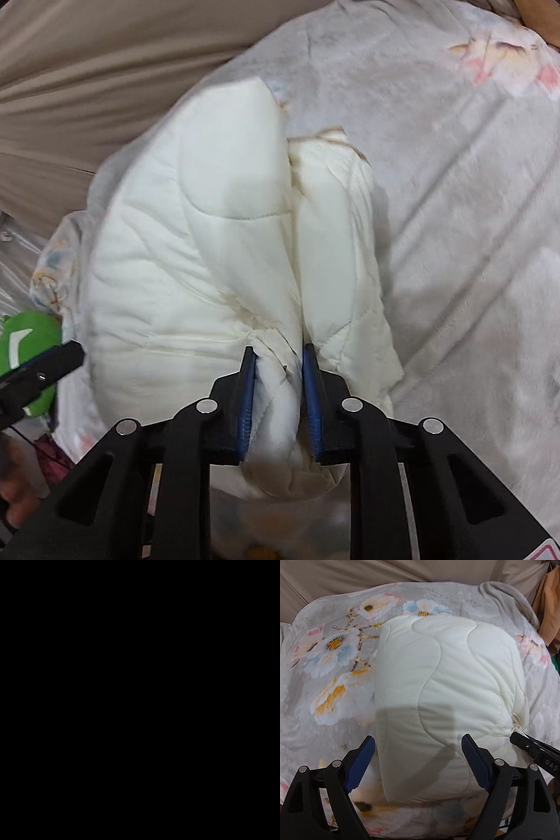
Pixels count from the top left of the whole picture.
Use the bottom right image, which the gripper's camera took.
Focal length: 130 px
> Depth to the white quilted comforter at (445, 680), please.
approx. 14.9 cm
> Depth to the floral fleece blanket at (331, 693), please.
approx. 27.2 cm
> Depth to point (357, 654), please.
approx. 32.1 cm
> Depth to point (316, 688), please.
approx. 27.9 cm
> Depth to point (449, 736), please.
approx. 13.5 cm
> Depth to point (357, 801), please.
approx. 17.6 cm
